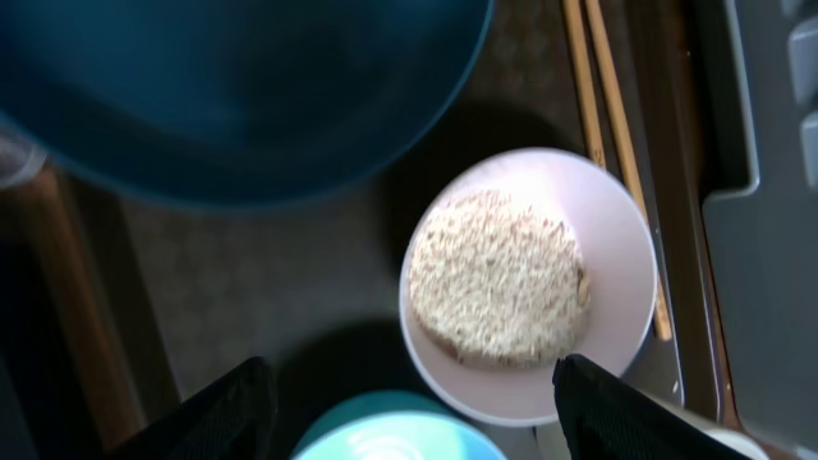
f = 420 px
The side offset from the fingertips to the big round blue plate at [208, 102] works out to 9 cm to the left.
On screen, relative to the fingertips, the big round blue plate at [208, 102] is higher.
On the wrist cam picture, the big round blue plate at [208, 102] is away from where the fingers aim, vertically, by 4 cm up.
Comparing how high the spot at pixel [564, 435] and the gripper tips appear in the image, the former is lower.
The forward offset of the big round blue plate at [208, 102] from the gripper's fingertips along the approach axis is 13 cm.
